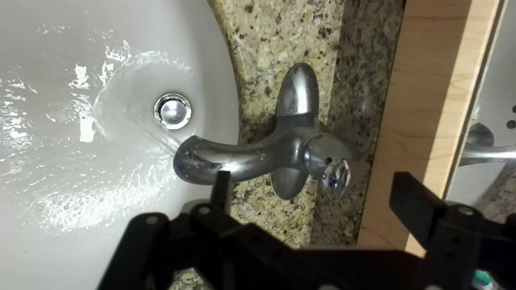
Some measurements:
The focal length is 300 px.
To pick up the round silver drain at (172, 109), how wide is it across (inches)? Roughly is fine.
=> 2
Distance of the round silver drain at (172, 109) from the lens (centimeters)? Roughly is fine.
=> 43
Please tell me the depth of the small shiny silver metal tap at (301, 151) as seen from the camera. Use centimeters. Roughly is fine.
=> 28
